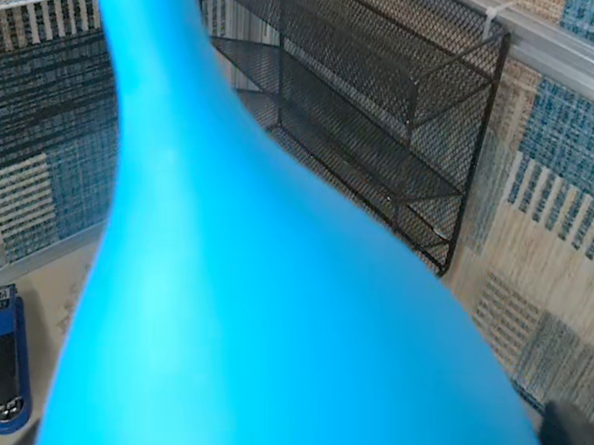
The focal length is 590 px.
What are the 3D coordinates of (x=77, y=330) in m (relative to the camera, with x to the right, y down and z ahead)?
(-0.025, 0.011, 0.071)

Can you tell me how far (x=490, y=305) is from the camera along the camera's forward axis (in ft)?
2.332

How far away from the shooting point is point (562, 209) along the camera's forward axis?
582 millimetres

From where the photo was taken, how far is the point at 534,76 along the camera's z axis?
0.539 meters

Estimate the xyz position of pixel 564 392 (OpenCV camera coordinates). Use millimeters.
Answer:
(292, 166, 676)

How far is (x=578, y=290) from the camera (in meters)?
0.608

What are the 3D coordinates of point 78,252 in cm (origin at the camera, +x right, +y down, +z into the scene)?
(-28.1, 2.9, 78.6)

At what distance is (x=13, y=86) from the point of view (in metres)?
0.679

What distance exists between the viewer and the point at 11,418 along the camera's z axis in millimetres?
627

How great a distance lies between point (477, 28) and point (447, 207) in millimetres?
200

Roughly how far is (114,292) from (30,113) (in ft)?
2.377

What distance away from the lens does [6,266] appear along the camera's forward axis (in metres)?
0.823

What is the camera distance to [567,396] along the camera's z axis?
26.60 inches

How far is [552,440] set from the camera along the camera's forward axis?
3.92 inches
